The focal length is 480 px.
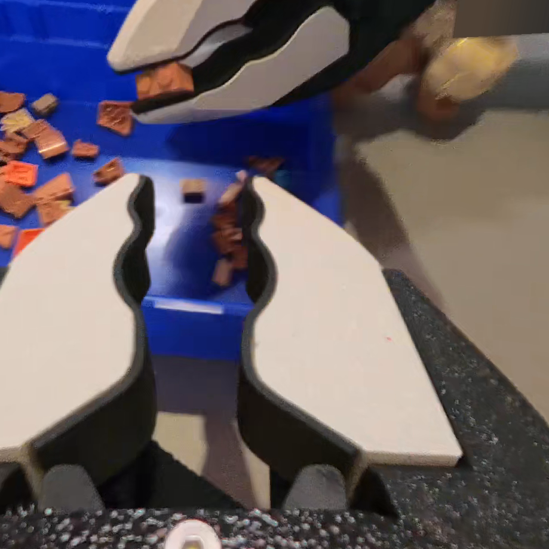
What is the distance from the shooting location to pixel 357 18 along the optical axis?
0.613 ft

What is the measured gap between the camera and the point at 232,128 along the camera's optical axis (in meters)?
0.35

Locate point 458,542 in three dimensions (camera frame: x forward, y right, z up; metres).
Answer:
(0.061, 0.019, -0.029)

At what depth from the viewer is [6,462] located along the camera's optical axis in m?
0.06

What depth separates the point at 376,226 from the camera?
337 millimetres

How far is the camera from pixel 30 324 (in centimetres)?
7.6

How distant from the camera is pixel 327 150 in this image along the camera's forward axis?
0.29 metres

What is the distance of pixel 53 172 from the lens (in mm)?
300

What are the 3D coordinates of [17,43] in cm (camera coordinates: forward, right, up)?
(28.5, -17.5, 15.8)

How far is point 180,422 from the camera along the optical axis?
0.25 m

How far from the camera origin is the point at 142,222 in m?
0.11

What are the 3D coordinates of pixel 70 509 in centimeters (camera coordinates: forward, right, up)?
(5.6, -2.4, -2.6)
